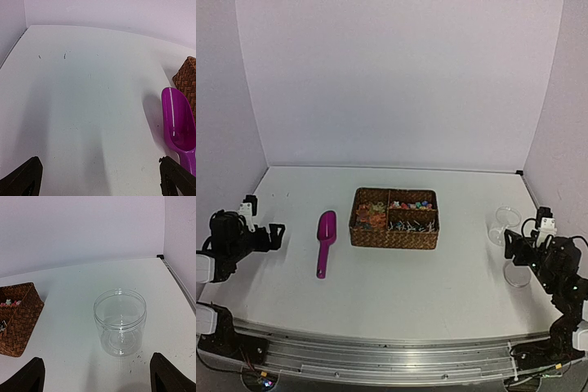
**Estimate how much forward motion is left before the fingertips draw level with the scoop at pixel (x=181, y=126). In cm, please. Roughly is fine.**
About 12 centimetres.

**How big is the sideways gap from the hand to the scoop at pixel (x=181, y=126), and which way, in cm? Roughly is fine.**
Right 15 centimetres.

